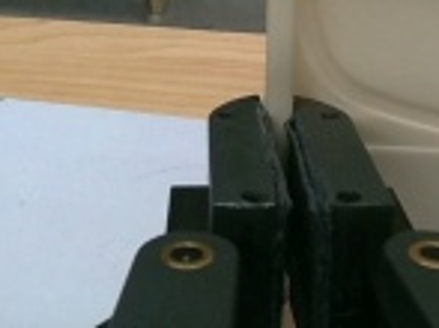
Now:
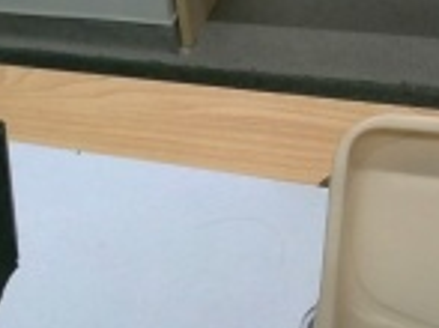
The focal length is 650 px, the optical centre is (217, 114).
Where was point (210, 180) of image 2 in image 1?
[155, 125]
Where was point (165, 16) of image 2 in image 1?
out of view
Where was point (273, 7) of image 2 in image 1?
out of view
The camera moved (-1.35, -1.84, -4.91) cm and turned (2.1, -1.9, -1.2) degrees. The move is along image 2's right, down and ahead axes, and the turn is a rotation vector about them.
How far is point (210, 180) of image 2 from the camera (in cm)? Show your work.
In image 1: (155, 125)
Lens distortion: small
With the camera's turn undone = (155, 125) rotated by (-2.1, 1.9, 1.2) degrees = (176, 148)
Shift in x = 176 − 210 = -34 px
Pixels from centre = 176 − 217 = -41 px
Depth = (focal length × move right − pixels from centre × move ahead) / shift = (650 × (-1.35) − (-41) × (-4.91)) / (-34) = (-877.5 − 201.31) / (-34) = -1078.81 / (-34) = 31.7 cm
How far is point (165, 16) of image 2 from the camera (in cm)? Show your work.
In image 1: out of view, so can't triangulate
Depth ≈ 154.9 cm
